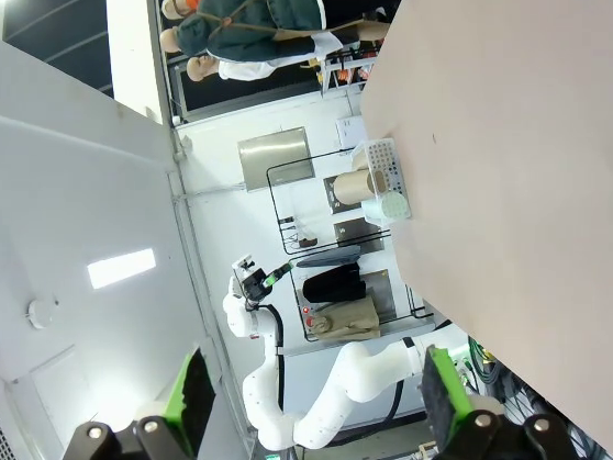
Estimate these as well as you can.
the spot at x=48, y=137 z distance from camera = 216 centimetres.
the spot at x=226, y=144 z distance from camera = 429 centimetres.
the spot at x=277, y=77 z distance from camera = 421 centimetres.
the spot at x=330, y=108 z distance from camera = 421 centimetres.
